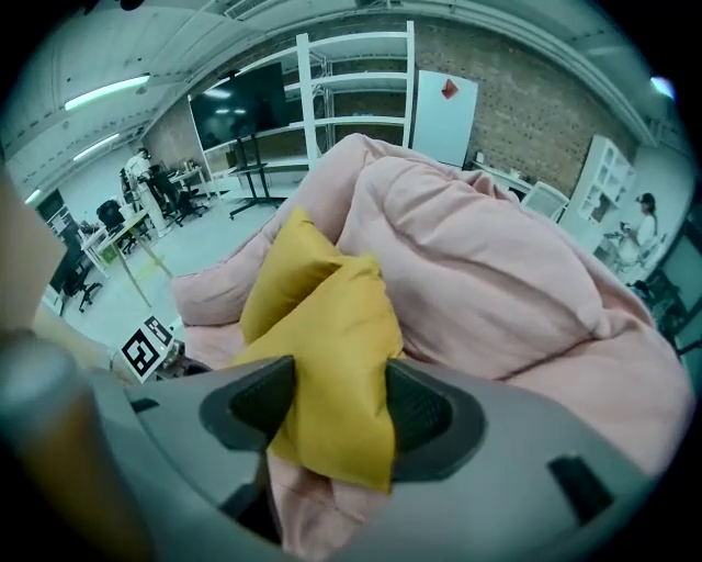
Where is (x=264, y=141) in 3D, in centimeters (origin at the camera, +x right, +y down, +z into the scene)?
(-119.2, -222.8, 193.2)

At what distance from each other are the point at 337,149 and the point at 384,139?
2.038m

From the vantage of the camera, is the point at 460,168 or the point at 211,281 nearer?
the point at 211,281

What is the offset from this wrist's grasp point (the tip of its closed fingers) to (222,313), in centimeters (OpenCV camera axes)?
(-32.8, 2.0, 29.7)

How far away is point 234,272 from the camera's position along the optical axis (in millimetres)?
390

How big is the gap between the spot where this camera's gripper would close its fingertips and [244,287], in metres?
0.376

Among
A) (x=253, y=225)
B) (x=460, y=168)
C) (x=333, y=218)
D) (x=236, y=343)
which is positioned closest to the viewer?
(x=333, y=218)

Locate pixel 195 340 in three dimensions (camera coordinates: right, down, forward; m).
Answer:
(-0.455, 0.166, 0.405)

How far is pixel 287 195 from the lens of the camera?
1990mm

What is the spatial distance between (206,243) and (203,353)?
6.378 feet

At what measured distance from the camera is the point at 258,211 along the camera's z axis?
6.652ft

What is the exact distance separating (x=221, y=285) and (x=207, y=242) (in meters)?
1.956

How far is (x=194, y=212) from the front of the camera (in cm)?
225.4

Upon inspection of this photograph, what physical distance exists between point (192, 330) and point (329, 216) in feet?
1.767

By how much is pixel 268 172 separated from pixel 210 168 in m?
1.028

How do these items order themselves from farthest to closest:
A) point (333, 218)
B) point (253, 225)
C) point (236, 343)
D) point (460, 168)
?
point (253, 225) → point (460, 168) → point (236, 343) → point (333, 218)

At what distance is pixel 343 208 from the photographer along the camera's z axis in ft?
1.012

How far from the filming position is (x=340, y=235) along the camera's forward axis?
0.334 meters

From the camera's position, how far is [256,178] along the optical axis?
227.0 centimetres

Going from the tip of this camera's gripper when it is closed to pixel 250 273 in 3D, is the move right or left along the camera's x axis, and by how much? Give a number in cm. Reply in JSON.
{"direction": "left", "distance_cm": 22.2}

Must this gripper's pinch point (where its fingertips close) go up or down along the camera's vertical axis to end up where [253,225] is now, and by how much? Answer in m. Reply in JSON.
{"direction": "up", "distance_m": 0.794}

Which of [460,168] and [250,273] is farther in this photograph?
[460,168]

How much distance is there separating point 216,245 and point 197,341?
1.715 m

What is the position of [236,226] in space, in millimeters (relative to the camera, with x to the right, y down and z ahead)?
(-1345, -764, 1837)

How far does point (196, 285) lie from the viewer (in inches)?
14.74

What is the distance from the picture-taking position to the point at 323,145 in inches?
70.83

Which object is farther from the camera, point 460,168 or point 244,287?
point 460,168
